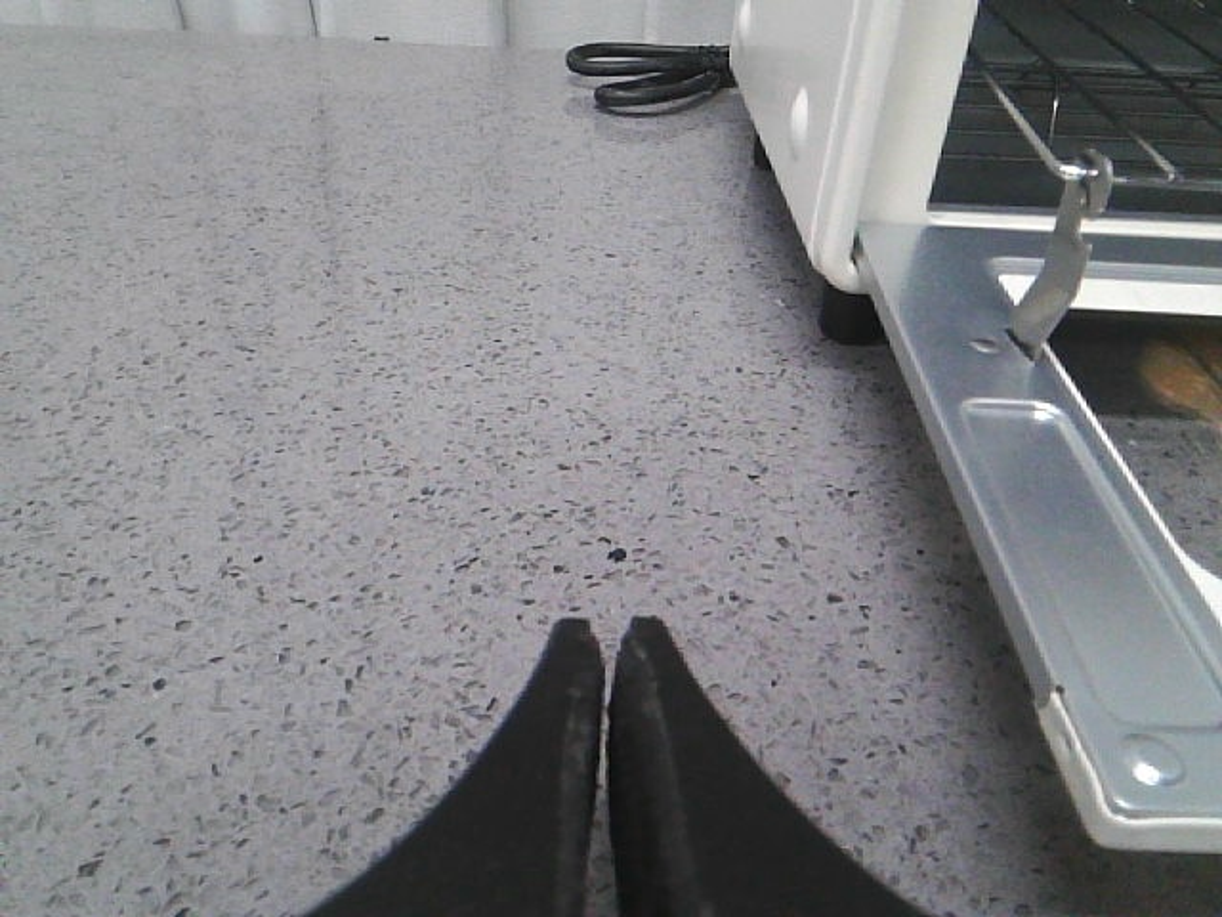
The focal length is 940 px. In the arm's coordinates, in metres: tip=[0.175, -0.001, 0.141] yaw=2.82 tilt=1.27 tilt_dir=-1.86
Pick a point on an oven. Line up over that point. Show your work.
Oven: pixel (1051, 297)
Spot straight below the gripper: (624, 881)
Error right in the image ≈ 0.091 m
Error up in the image ≈ 0.101 m
Image right, in the arm's axes = (cos(yaw), sin(yaw)) = (cos(2.82), sin(2.82)) = (-0.949, 0.316)
Image up, in the arm's axes = (-sin(yaw), cos(yaw)) = (-0.316, -0.949)
Move = error right × image right + error up × image up = 0.091 × (-0.949, 0.316) + 0.101 × (-0.316, -0.949) = (-0.118, -0.067) m
New position = tip + move = (0.175, -0.001) + (-0.118, -0.067) = (0.057, -0.068) m
Length of the move = √((-0.118)² + (-0.067)²) = 0.136 m
Lined up before the move (within 0.02 m)? 0.136 ≥ 0.02, so no
